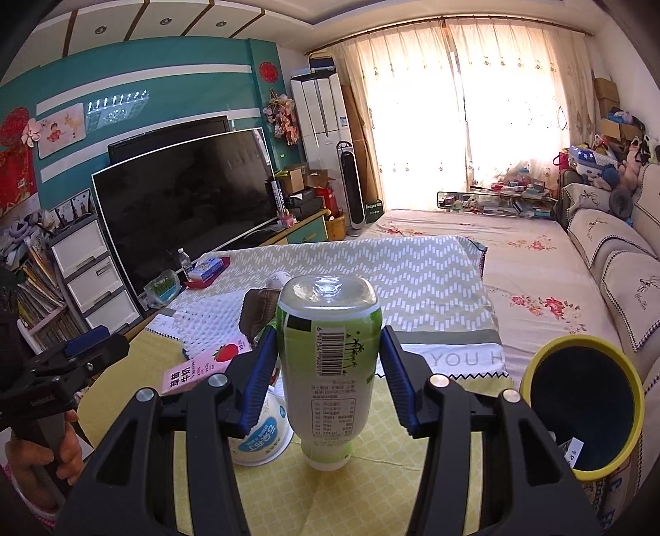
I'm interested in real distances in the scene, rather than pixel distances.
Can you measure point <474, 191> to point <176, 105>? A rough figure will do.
284 centimetres
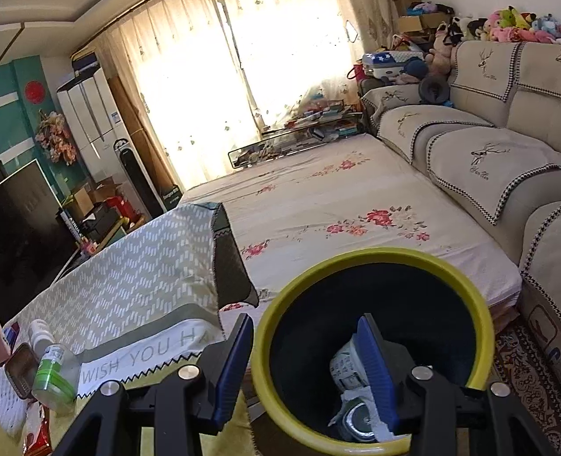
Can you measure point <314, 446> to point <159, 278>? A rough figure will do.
28 centimetres
